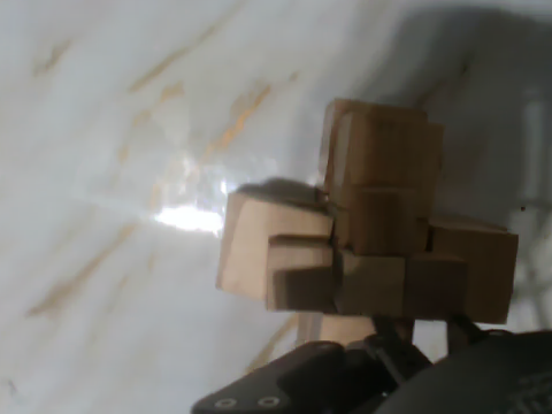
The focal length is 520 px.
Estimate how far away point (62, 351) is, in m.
0.365
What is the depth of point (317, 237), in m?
0.266
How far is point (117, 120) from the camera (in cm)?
35.3
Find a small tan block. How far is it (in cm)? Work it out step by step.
Position in the image: (373, 277)
Endpoints: (342, 283), (403, 284)
Size in pixels = √((403 − 342)² + (284 − 283)²) = 61 px
Real size ≈ 2.9 cm
Depth = focal length × real size ÷ size in pixels = 520 × 2.9 ÷ 61 = 24.7 cm
